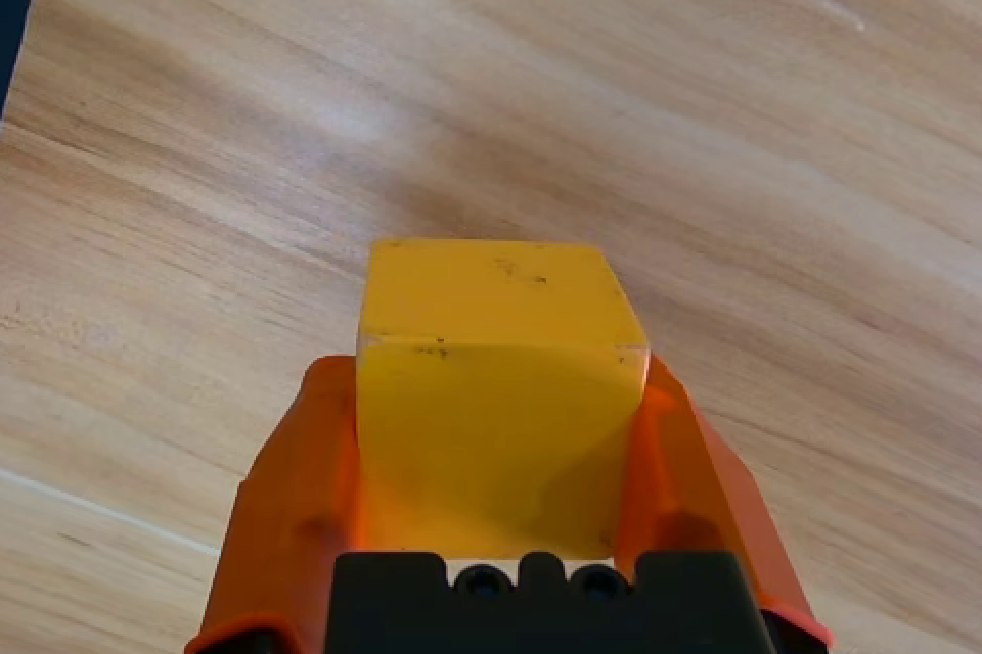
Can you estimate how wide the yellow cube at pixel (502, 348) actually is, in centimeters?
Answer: 4 centimeters, roughly.
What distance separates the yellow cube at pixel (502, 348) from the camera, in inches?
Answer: About 4 inches.
